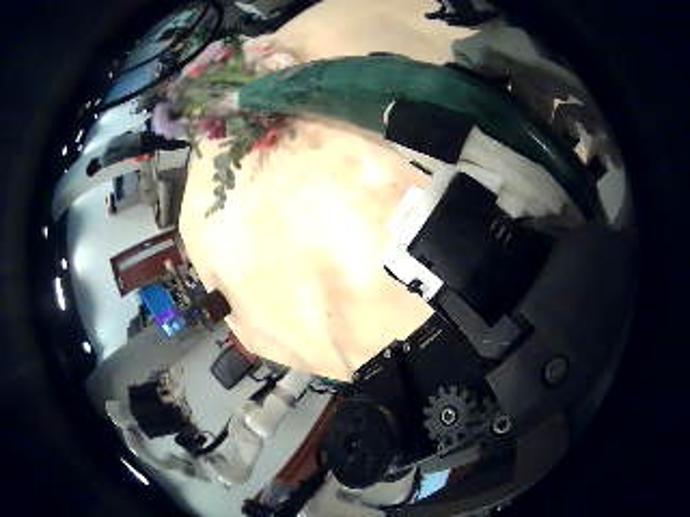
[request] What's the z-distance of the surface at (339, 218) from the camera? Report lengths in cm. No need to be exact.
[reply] 20 centimetres
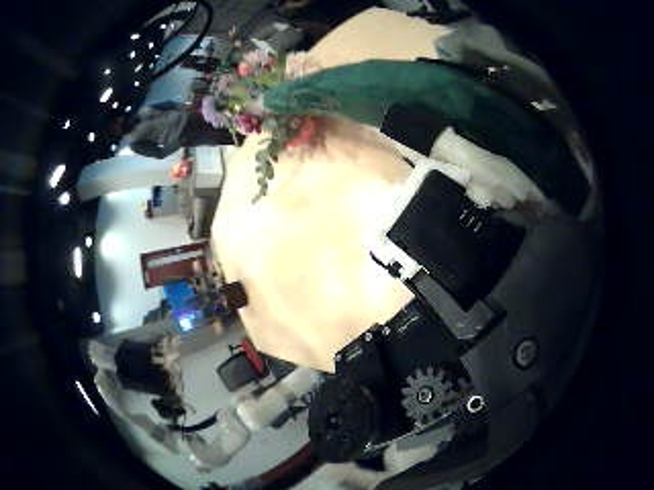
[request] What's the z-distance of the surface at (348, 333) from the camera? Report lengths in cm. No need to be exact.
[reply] 29 centimetres
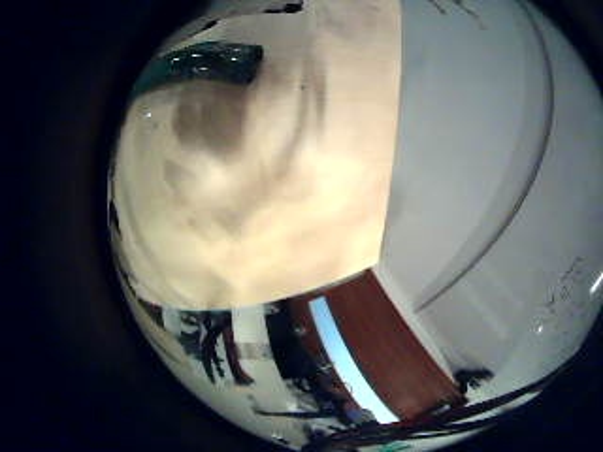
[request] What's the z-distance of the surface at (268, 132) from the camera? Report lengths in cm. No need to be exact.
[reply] 10 centimetres
